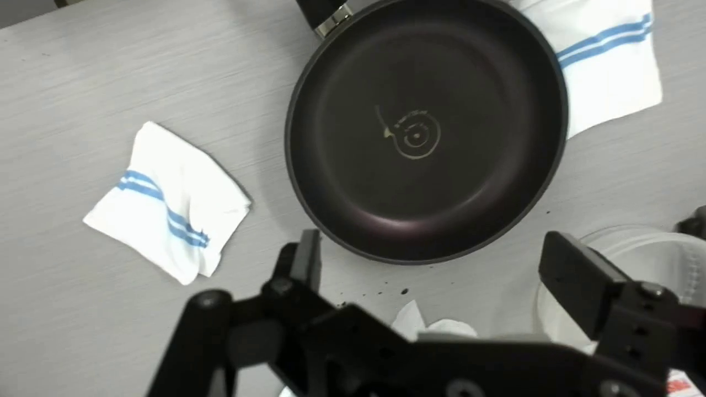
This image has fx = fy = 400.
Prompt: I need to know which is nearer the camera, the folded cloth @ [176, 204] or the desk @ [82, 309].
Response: the folded cloth

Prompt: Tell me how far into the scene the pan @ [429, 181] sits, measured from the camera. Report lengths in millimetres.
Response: 499 mm

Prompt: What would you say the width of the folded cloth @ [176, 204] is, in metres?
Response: 0.140 m

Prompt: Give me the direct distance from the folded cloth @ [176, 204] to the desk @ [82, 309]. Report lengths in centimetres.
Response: 25.0 cm

